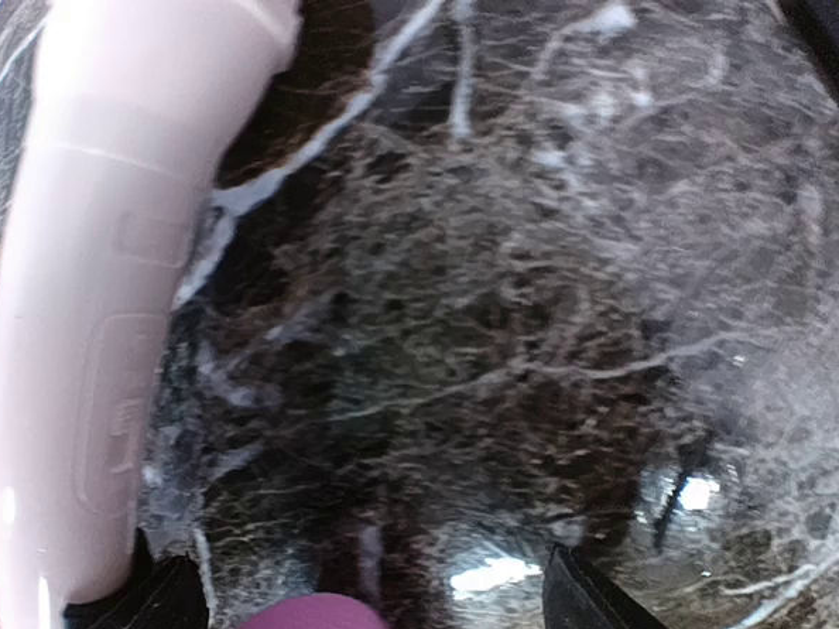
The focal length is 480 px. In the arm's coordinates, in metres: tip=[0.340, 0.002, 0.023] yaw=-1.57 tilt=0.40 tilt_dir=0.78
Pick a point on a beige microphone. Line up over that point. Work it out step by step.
Beige microphone: at (147, 85)
Spot straight below the gripper: (392, 552)
Offset right in the picture: about -0.025 m
Offset up in the picture: about 0.093 m
Picture right, in the arm's axes = (cos(yaw), sin(yaw)) = (cos(-1.57), sin(-1.57)) = (0.001, -1.000)
Picture up, in the arm's axes = (-sin(yaw), cos(yaw)) = (1.000, 0.001)
Move = offset right * picture right + offset up * picture up = -0.025 * (0.001, -1.000) + 0.093 * (1.000, 0.001) = (0.093, 0.025) m
Goal = tip + move = (0.340, 0.002) + (0.093, 0.025) = (0.433, 0.027) m
Distance to move = sqrt(0.093^2 + 0.025^2) = 0.096 m
Lined up already (within 0.02 m)? 0.096 >= 0.02, so no
